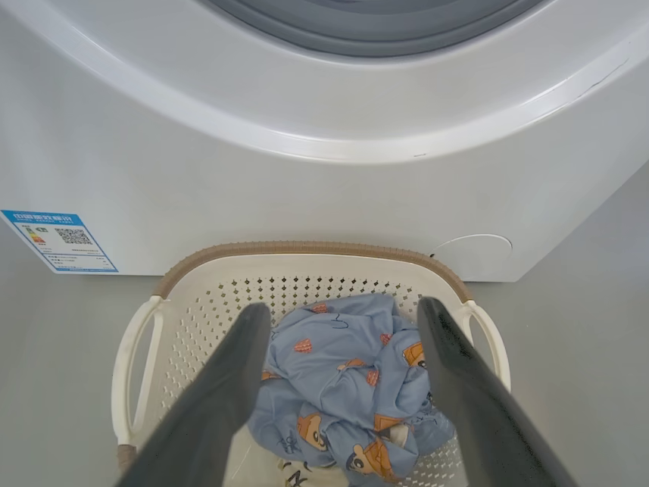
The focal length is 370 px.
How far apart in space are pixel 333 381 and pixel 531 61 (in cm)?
28.9

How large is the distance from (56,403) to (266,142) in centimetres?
32.4

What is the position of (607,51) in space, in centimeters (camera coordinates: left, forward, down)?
(-18.9, 23.1, -12.9)

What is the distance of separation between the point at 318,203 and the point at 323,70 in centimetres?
11.8

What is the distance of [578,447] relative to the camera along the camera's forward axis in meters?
0.39

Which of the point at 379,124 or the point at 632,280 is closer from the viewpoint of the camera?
the point at 379,124

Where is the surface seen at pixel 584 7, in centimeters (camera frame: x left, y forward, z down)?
(-15.9, 21.3, -14.6)

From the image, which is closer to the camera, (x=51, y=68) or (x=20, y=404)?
(x=51, y=68)

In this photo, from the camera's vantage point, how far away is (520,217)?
0.37 meters

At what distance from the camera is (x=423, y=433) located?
32.4cm

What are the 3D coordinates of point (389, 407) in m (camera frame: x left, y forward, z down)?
(-0.055, 0.310, 0.139)

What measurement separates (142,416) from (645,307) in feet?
2.13

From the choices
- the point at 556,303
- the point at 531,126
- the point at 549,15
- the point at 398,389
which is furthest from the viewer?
the point at 556,303

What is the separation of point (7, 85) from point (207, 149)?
118mm

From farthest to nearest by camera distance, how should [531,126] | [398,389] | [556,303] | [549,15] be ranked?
[556,303]
[398,389]
[531,126]
[549,15]

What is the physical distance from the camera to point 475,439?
0.07 metres

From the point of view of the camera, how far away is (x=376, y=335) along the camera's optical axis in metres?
0.36

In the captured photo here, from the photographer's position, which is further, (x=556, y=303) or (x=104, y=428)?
(x=556, y=303)

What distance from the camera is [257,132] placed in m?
0.28

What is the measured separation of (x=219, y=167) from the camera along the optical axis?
294 millimetres

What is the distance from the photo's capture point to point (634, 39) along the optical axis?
222 millimetres

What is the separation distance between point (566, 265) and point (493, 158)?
13.67 inches

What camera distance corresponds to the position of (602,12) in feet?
0.70
